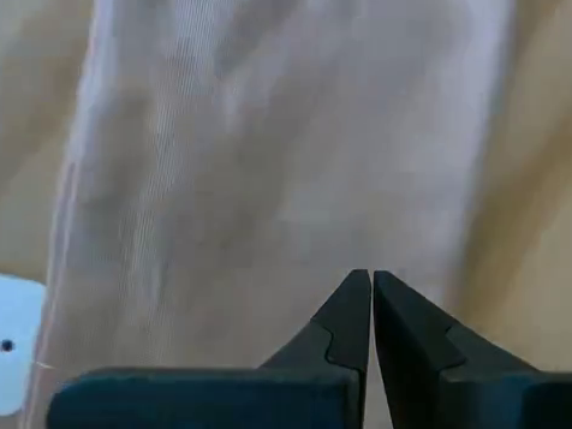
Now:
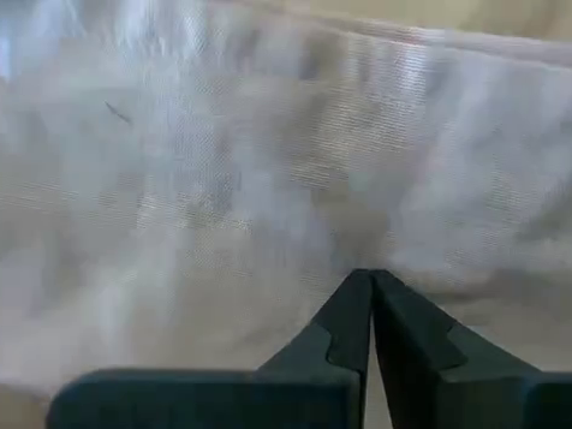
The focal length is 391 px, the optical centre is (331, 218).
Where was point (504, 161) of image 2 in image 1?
[10, 210]
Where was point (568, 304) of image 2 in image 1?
[118, 352]
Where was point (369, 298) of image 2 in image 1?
on the gripper
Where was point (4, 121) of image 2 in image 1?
out of view
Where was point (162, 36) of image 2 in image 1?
out of view
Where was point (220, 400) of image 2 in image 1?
on the gripper
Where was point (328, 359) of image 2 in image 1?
on the gripper
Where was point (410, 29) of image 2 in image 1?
out of view
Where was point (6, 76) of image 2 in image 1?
out of view
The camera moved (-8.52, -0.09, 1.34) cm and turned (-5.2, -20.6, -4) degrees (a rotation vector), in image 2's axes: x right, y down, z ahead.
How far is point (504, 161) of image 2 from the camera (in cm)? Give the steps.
In image 1: (10, 210)
Lens distortion: small
With the camera's turn undone = (10, 210) rotated by (5.2, 20.6, 4) degrees = (199, 165)
Disparity in x = 199 − 504 = -305 px
Pixels from centre = 199 − 331 = -132 px
Depth = (focal length × move right − pixels from centre × move ahead) / disparity = (391 × (-8.52) − (-132) × 1.34) / (-305) = (-3331.32 − (-176.88)) / (-305) = -3154.44 / (-305) = 10.3 cm
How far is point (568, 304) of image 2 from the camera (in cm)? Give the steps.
In image 1: (118, 352)
Lens distortion: small
With the camera's turn undone = (118, 352) rotated by (5.2, 20.6, 4) degrees = (273, 292)
Disparity in x = 273 − 568 = -295 px
Pixels from centre = 273 − 331 = -58 px
Depth = (focal length × move right − pixels from centre × move ahead) / disparity = (391 × (-8.52) − (-58) × 1.34) / (-295) = (-3331.32 − (-77.72)) / (-295) = -3253.6 / (-295) = 11.0 cm
